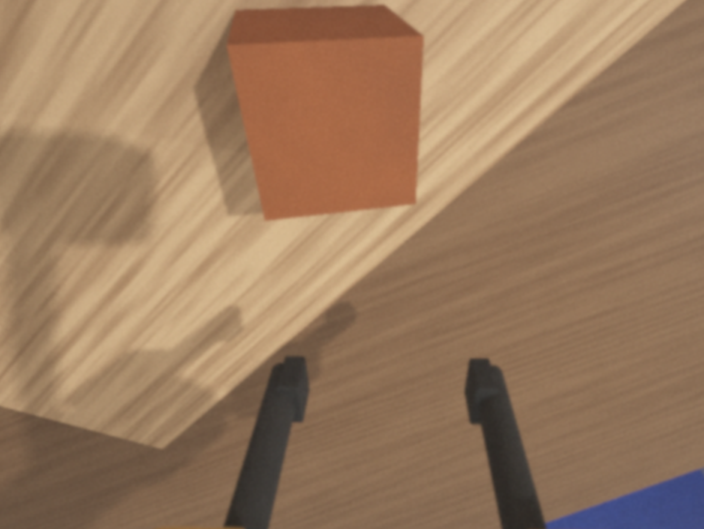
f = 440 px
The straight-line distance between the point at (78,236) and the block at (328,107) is 13.3 centimeters.
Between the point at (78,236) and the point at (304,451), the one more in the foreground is the point at (78,236).
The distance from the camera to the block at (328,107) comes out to 12.9 centimeters.
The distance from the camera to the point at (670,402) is 38.4 centimeters.
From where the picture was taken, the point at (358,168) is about 14.1 centimeters away.
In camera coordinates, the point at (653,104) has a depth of 19.9 centimeters.
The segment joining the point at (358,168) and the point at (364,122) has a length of 1.5 centimeters.
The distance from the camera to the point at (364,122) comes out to 13.3 centimeters.
